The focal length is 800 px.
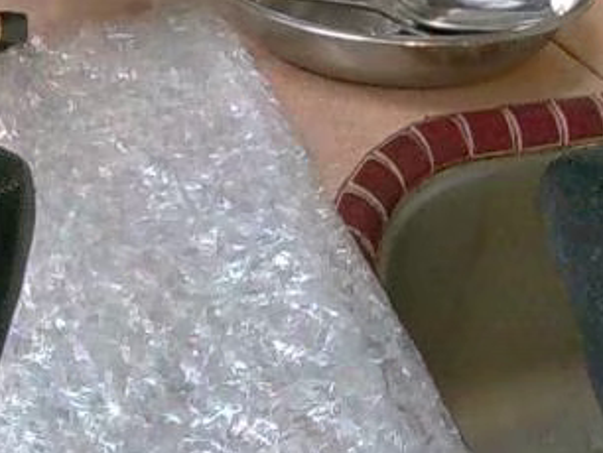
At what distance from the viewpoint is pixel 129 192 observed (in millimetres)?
219

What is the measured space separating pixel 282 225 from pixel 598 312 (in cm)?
12.2

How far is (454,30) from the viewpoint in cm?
32.9

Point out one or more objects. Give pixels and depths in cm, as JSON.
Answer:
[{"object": "wrap", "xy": [144, 323], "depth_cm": 17.6}]

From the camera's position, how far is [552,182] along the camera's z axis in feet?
0.326

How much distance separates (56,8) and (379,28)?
15.2 cm

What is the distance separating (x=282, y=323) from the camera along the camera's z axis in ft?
0.577

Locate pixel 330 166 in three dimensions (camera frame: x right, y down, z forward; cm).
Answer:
(0.9, -2.0, 26.5)

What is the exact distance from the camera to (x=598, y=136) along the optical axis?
30.0 cm

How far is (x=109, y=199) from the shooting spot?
217mm

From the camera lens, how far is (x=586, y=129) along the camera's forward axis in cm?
29.9

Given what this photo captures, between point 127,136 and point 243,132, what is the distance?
3.7 cm

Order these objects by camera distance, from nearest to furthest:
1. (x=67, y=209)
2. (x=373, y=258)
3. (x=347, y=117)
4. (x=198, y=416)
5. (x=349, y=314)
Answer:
1. (x=198, y=416)
2. (x=349, y=314)
3. (x=67, y=209)
4. (x=373, y=258)
5. (x=347, y=117)

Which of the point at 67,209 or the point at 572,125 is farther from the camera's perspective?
the point at 572,125

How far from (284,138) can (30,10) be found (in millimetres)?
181

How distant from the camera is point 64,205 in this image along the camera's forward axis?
0.702 feet

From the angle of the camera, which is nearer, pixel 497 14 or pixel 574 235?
pixel 574 235

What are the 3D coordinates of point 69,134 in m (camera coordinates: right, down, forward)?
(-0.074, -0.029, 0.245)
